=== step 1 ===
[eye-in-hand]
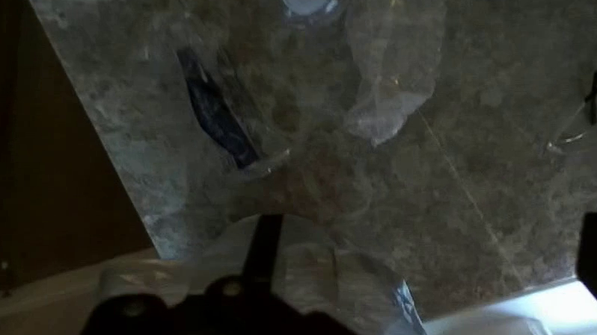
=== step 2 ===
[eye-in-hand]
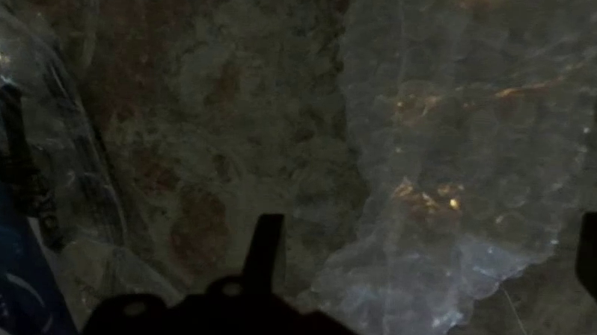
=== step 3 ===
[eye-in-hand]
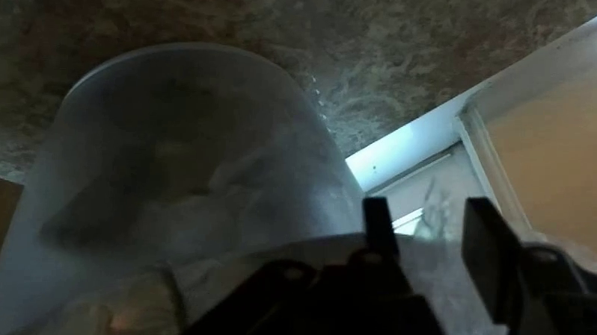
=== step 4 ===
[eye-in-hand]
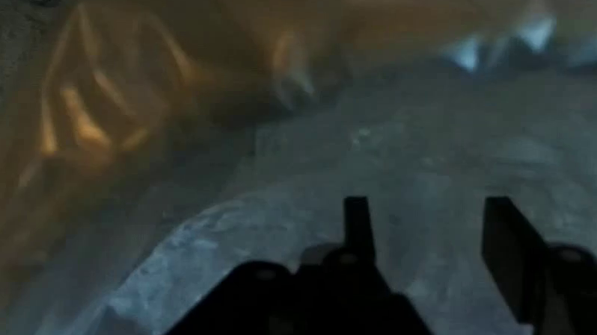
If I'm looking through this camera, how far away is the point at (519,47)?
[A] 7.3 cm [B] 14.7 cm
[A] 7.3 cm

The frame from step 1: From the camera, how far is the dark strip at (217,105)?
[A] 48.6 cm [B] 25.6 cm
[A] 48.6 cm

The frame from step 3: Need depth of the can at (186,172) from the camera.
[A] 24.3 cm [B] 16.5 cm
[A] 24.3 cm

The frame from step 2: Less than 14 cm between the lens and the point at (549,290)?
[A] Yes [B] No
[B] No

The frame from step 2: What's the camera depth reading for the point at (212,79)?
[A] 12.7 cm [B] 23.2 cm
[B] 23.2 cm

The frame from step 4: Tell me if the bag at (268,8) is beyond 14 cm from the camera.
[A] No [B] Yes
[A] No

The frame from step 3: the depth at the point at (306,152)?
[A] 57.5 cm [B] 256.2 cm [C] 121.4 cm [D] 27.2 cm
[D] 27.2 cm

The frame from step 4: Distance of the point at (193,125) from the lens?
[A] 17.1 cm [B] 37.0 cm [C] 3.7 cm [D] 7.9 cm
[D] 7.9 cm

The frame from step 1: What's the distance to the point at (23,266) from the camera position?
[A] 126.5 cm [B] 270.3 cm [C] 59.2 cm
[A] 126.5 cm

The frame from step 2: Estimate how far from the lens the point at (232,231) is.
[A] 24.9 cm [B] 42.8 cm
[A] 24.9 cm

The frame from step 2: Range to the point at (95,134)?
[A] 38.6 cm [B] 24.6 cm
[B] 24.6 cm

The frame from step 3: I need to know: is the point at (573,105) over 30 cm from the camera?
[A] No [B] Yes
[B] Yes

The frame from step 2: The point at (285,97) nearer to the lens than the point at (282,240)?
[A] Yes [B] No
[B] No

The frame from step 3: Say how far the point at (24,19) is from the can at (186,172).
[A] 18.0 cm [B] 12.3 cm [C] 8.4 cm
[B] 12.3 cm

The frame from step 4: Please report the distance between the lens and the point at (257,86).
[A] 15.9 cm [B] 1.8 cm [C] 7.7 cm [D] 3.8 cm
[C] 7.7 cm

